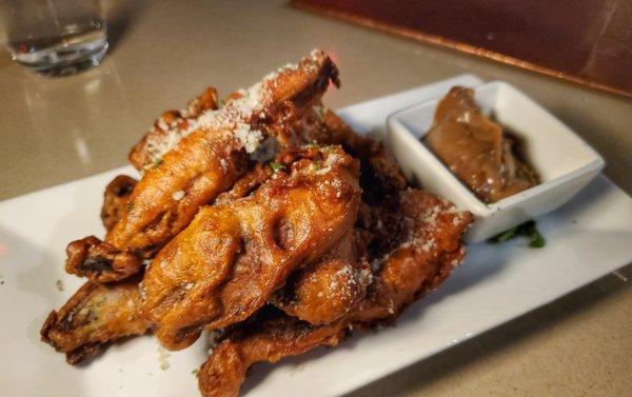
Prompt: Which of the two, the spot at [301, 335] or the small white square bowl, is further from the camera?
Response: The small white square bowl sits farther back.

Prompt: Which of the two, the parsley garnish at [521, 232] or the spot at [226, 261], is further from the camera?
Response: The parsley garnish at [521, 232] sits farther back.

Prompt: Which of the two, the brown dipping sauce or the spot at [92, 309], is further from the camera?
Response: The brown dipping sauce sits farther back.

